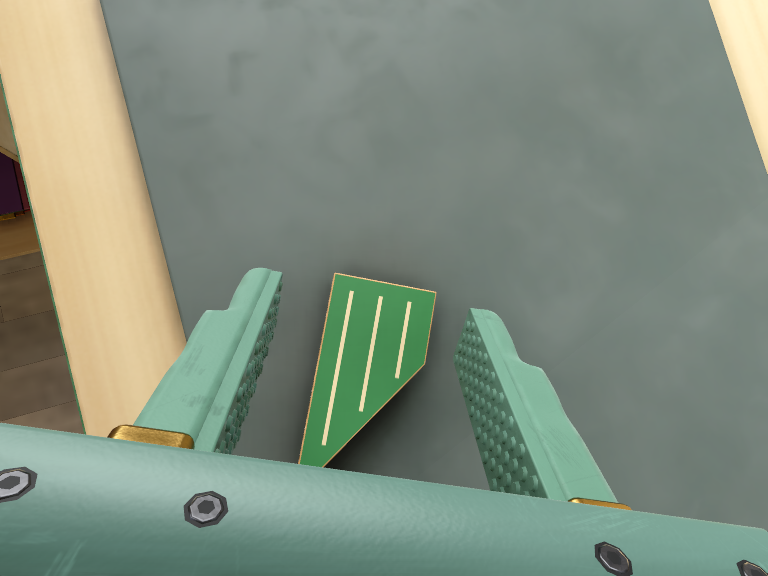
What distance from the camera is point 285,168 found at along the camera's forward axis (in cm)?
20.2

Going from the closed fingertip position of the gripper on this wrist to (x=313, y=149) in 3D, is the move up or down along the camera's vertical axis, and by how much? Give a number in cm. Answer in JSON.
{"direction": "up", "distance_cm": 6.8}

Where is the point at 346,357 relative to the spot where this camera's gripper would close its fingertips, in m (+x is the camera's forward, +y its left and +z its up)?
(0.022, 0.010, -0.016)

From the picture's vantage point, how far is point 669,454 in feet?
0.696

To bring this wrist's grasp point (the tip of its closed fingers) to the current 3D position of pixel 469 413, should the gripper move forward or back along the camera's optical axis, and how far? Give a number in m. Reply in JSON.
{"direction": "back", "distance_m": 0.021}

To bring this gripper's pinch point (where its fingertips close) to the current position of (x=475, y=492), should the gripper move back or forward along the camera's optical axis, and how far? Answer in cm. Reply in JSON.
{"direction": "back", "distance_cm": 8.7}

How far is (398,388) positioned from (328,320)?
36 mm

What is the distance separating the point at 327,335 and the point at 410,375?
3.4cm

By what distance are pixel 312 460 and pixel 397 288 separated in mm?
69

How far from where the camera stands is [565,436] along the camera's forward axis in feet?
0.334

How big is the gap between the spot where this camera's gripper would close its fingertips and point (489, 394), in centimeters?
4.7

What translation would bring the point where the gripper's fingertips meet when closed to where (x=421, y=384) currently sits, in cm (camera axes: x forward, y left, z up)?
(4.8, -1.9, -3.1)

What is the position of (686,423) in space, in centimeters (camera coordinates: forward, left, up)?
(21.5, -13.5, -6.0)

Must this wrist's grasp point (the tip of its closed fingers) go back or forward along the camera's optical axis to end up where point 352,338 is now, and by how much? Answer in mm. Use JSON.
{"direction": "forward", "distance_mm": 23}

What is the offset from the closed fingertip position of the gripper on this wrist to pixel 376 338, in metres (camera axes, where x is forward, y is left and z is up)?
(0.024, -0.001, -0.009)

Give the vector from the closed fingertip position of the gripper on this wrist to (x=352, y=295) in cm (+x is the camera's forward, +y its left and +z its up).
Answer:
(2.5, 0.8, 0.6)

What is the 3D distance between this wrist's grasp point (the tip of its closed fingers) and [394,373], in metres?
0.034

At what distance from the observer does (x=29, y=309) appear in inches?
37.22

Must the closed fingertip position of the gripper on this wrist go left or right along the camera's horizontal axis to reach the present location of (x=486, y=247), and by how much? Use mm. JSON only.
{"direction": "right", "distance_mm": 49}

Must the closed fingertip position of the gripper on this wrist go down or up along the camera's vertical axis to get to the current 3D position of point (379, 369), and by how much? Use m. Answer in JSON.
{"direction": "down", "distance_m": 0.021}
